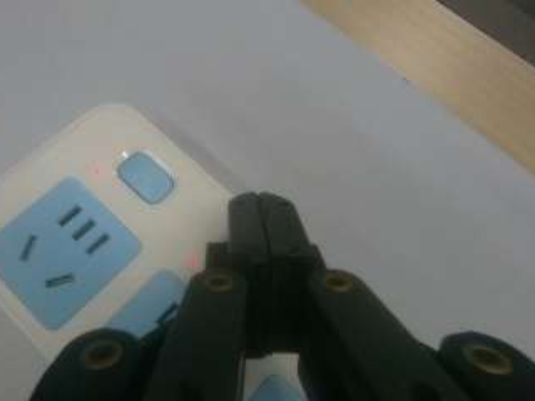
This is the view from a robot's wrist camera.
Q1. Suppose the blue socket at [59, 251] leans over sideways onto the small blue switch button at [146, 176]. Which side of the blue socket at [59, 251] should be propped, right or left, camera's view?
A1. Right.

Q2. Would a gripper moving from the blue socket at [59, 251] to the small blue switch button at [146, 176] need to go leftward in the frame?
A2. No.

